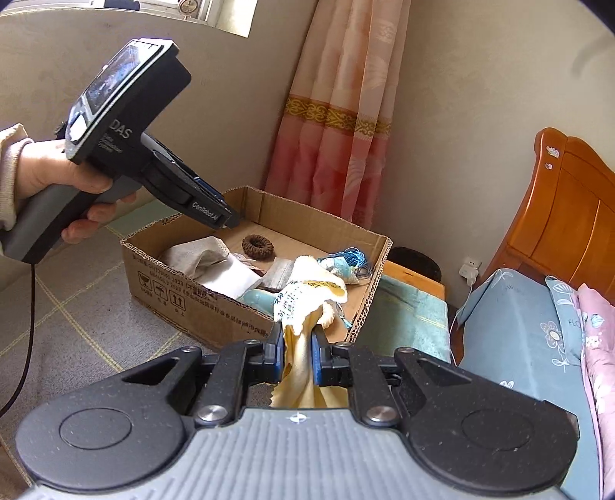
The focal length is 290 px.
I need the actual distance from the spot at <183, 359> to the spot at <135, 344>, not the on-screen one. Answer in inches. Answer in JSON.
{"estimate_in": 8.7}

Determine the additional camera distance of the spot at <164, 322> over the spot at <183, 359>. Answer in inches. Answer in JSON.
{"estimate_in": 8.0}

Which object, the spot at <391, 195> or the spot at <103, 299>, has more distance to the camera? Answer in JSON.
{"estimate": "spot at <391, 195>"}

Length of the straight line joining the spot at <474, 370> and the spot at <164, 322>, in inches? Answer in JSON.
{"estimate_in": 34.0}

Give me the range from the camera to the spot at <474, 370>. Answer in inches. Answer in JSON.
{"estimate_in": 28.4}

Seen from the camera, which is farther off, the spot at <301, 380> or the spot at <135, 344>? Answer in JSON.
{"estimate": "spot at <135, 344>"}

